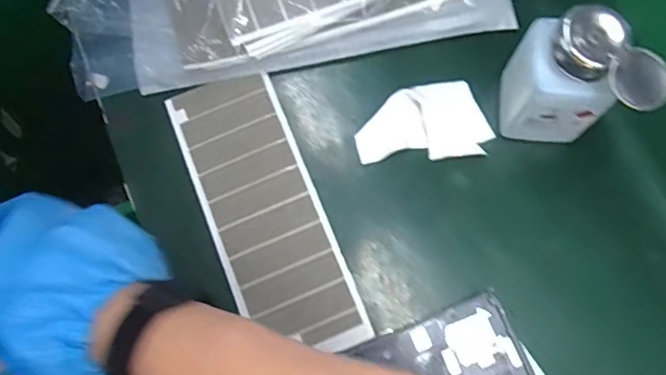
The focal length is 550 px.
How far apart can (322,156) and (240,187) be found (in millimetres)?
63

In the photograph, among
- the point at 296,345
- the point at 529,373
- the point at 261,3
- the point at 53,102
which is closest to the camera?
the point at 296,345

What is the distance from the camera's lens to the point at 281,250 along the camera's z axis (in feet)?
1.27

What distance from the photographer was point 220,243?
0.39 meters

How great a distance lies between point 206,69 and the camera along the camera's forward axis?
1.326ft

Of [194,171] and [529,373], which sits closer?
[529,373]

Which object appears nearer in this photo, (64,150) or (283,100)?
(283,100)

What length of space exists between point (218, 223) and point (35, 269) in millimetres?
129

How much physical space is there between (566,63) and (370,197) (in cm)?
15.3

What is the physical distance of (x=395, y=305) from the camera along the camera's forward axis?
375 millimetres

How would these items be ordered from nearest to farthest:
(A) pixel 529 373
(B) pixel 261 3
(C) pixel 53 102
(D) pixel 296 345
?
(D) pixel 296 345, (A) pixel 529 373, (B) pixel 261 3, (C) pixel 53 102

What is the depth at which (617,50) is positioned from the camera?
299mm

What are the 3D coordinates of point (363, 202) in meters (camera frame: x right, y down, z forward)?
(0.022, 0.011, 0.395)

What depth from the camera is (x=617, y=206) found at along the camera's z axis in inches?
15.04

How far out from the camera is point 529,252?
37.8cm

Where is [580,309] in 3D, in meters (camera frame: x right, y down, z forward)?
(0.164, 0.081, 0.368)

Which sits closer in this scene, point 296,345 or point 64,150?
point 296,345

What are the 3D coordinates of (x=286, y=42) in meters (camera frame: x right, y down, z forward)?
(-0.034, -0.106, 0.406)

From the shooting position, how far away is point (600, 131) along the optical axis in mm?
397

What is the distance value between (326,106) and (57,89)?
1.605ft

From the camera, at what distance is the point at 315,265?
0.38 m

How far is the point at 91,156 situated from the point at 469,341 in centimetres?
62.8

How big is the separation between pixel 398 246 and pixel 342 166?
70mm
